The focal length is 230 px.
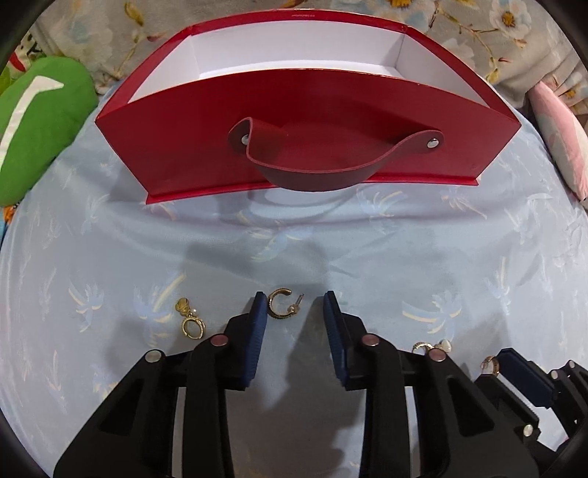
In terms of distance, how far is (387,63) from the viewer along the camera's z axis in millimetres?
263

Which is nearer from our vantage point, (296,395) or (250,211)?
(296,395)

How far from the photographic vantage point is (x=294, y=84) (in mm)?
94

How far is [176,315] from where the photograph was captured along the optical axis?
12.1 centimetres

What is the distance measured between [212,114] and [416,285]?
0.16 meters

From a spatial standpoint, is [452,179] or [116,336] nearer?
[116,336]

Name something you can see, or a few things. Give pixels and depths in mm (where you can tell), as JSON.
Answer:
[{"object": "strap handle", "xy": [312, 172], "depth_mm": 105}, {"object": "gold ring-drop earring", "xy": [191, 322]}, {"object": "pale blue cloth", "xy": [404, 257], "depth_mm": 140}, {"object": "green plush", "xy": [44, 110]}, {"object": "pink cushion", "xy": [558, 146]}, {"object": "gold hoop earring", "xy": [280, 303]}]

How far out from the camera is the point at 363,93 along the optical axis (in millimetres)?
100

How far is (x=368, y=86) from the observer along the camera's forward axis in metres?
0.10

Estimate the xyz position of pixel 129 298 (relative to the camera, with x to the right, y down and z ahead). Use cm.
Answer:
(-11.5, 4.2, 12.3)

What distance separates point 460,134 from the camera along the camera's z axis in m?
0.12

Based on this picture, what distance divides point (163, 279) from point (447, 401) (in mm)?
162

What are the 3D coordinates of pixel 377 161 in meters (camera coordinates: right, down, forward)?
(0.044, -0.041, 0.109)

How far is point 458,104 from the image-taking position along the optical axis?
9.8 centimetres

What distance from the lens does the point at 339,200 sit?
0.530 ft

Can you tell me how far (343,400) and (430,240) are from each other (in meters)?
0.12

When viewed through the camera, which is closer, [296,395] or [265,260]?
[296,395]

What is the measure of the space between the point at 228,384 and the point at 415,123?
6.68 inches
